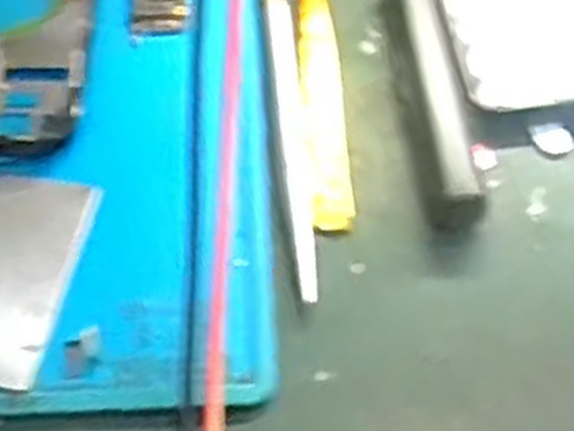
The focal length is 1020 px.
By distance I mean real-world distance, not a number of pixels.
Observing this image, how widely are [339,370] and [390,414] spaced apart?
18 mm

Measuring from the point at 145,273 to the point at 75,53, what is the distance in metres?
0.084

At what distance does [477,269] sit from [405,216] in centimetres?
2.7

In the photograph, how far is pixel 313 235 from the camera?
298 millimetres

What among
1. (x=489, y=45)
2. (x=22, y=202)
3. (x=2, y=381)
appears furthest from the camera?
(x=489, y=45)

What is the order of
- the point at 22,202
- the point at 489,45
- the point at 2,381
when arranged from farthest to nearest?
the point at 489,45 > the point at 22,202 > the point at 2,381

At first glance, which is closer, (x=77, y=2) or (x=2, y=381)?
(x=2, y=381)

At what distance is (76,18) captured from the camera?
33.8 centimetres

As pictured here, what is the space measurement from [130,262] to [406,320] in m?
0.080

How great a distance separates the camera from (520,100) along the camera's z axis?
1.055 ft

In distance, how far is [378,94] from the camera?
336 millimetres

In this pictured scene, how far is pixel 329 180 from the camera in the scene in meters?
0.308

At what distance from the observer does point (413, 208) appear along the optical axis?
31.2 cm

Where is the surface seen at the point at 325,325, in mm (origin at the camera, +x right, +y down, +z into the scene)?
(11, 31, 288)

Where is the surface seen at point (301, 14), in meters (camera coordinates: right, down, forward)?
(0.005, -0.070, 0.349)

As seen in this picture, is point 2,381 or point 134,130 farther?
point 134,130

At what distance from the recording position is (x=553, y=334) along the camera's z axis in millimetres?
288

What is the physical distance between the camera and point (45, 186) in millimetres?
306

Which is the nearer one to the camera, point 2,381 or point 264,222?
point 2,381

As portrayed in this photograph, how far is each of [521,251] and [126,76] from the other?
13.6 centimetres

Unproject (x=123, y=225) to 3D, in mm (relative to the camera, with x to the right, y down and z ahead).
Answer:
(-48, 3, 298)

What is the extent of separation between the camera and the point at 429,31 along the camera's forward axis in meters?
0.335

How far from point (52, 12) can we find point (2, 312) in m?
0.111
